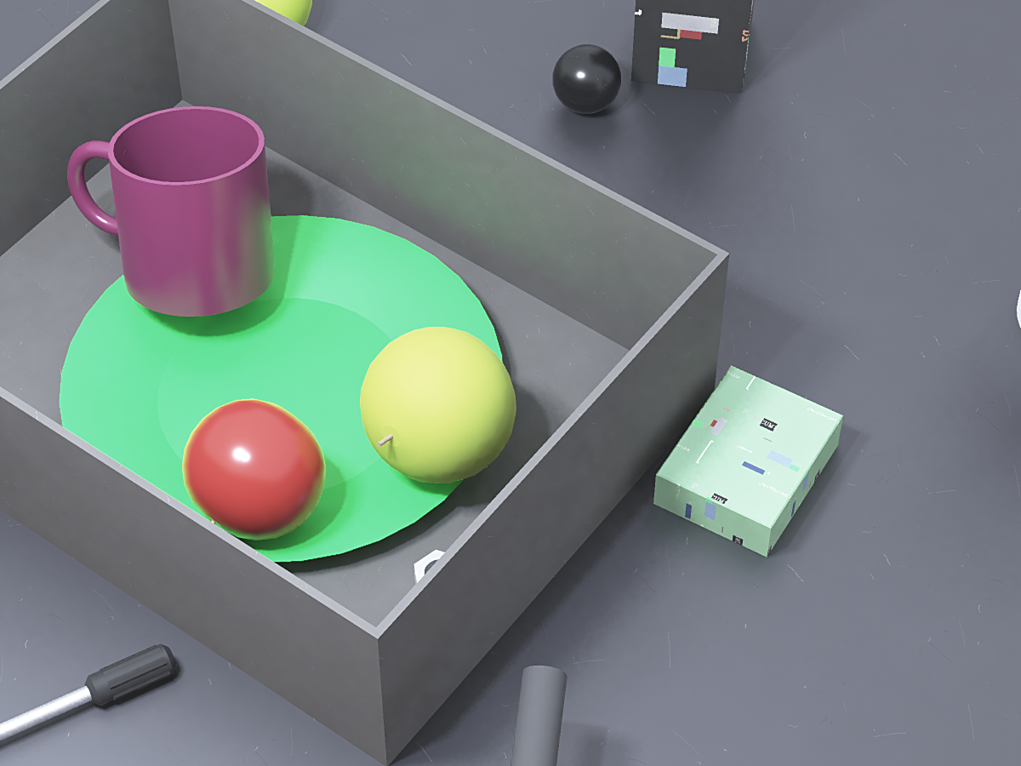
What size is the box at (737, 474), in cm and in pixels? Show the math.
Physical size ≈ 9.2 cm
Edges: (704, 527), (790, 392)
Size in pixels = sqrt((790 - 704)^2 + (527 - 392)^2) = 160 px
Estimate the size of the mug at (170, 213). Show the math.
Physical size ≈ 11.8 cm
Edges: (161, 111), (179, 315)
Size in pixels = sqrt((179 - 161)^2 + (315 - 111)^2) = 205 px
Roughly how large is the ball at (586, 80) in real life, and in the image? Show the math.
Physical size ≈ 4.2 cm
Edges: (586, 44), (586, 113)
Size in pixels = 113 - 44 = 69 px
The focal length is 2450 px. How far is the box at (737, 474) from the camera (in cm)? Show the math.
Depth = focal length * physical size / size in pixels = 2450 * 9.2 / 160 = 140.9 cm
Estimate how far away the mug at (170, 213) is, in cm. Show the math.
Depth = focal length * physical size / size in pixels = 2450 * 11.8 / 205 = 141.0 cm
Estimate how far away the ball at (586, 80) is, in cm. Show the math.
Depth = focal length * physical size / size in pixels = 2450 * 4.2 / 69 = 149.1 cm
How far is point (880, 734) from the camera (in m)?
1.25
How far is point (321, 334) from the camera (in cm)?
140.6
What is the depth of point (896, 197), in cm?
148.4
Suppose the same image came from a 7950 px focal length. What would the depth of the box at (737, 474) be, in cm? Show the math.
Depth = focal length * physical size / size in pixels = 7950 * 9.2 / 160 = 457.1 cm
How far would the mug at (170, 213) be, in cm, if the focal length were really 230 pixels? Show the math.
Depth = focal length * physical size / size in pixels = 230 * 11.8 / 205 = 13.2 cm
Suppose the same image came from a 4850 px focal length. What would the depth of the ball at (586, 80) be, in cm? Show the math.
Depth = focal length * physical size / size in pixels = 4850 * 4.2 / 69 = 295.2 cm
